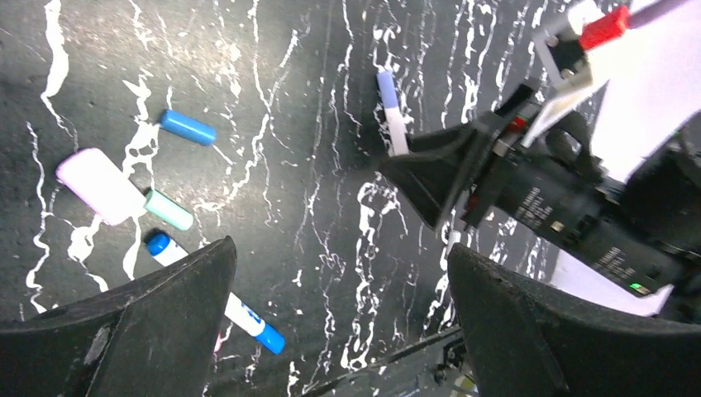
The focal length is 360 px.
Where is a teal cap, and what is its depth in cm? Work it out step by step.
Location: (169, 209)
Edge pixels: (144, 195), (192, 224)
Size in pixels = sqrt((192 - 144)^2 + (224 - 195)^2) = 56 px
Real size: about 3.3 cm
Distance = focal length * real size / size in pixels = 360 * 3.3 / 56 = 21.2 cm
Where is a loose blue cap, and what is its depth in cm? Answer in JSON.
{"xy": [188, 127], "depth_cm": 21.6}
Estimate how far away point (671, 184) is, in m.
0.168
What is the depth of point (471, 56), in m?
0.372
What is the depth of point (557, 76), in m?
0.198
